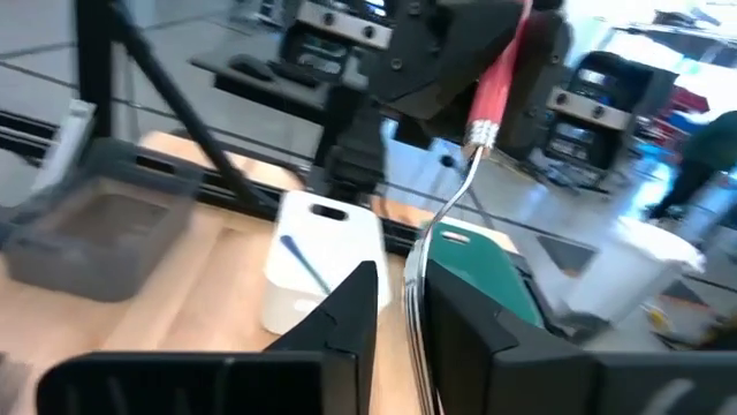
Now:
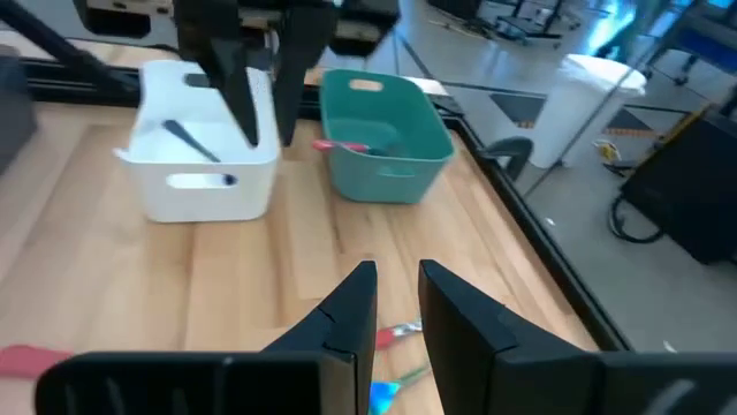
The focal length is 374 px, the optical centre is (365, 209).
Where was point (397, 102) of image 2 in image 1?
[481, 256]
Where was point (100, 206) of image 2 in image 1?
[226, 307]
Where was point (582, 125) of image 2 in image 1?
[632, 287]
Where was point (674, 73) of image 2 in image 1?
[731, 251]
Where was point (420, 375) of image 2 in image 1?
out of view
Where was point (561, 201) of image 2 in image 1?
hidden
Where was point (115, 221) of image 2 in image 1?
[237, 324]
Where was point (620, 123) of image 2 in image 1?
[673, 292]
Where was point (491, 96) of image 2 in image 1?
[537, 237]
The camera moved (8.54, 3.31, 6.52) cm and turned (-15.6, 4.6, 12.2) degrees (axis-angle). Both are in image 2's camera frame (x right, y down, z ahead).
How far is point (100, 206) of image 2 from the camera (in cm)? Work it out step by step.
Same point in image 1: (226, 307)
Lens distortion: small
Without the rotation = (226, 307) rotated by (15.6, -4.6, -12.2) degrees = (211, 235)
Parallax in x = 211 - 100 = 111 px
Pixels from centre = 211 - 365 = -154 px
Depth = (focal length · move right - pixels from centre · move ahead) / parallax = (374 · 8.54 - (-154) · 6.52) / 111 = (3193.96 - (-1004.08)) / 111 = 4198.04 / 111 = 37.8 cm
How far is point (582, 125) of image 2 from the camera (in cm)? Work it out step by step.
Same point in image 1: (632, 287)
Lens distortion: small
Without the rotation = (632, 287) rotated by (15.6, -4.6, -12.2) degrees = (589, 131)
Parallax in x = 589 - 582 = 7 px, too small to triangulate
Estimated depth ≈ 203.9 cm
